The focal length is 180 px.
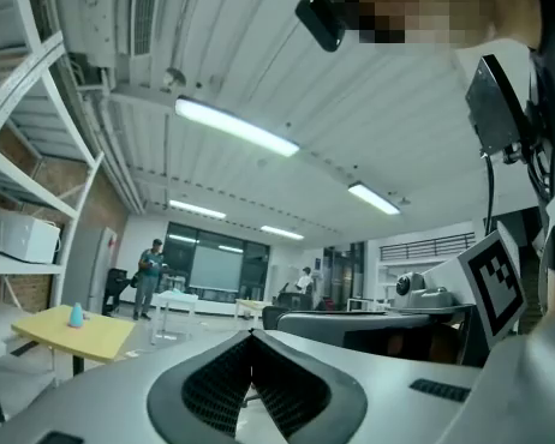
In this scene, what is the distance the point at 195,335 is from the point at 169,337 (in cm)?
47.6

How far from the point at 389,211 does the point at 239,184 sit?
270.1cm

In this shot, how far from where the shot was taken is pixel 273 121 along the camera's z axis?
1990 millimetres

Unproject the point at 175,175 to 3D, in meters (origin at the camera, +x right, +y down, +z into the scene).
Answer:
(-1.904, -0.931, 3.102)

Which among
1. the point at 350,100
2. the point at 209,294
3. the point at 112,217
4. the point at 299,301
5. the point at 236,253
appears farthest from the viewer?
the point at 236,253

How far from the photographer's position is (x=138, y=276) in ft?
9.44

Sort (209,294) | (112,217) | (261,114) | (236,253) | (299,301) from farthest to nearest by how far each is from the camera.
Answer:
(236,253) → (209,294) → (112,217) → (261,114) → (299,301)

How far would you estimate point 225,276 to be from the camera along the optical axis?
16.858 ft

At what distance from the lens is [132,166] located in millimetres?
2722

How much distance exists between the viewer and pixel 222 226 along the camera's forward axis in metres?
5.41

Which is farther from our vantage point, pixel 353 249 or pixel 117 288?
pixel 353 249

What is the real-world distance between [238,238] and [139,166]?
3.56m

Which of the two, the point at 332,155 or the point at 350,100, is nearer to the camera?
the point at 350,100

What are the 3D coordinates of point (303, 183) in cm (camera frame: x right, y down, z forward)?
(45.9, -68.6, 321.8)

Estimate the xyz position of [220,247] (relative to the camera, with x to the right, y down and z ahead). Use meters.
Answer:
(-1.725, 0.780, 5.286)

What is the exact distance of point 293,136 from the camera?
2.19 metres

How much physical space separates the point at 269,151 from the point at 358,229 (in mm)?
3815

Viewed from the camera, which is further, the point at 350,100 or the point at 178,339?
the point at 178,339

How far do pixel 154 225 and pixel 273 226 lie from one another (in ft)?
10.86

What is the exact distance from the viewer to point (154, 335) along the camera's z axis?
195.0 cm

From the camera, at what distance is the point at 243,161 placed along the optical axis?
2.72m

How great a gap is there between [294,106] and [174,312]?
17.065ft

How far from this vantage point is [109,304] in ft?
6.58
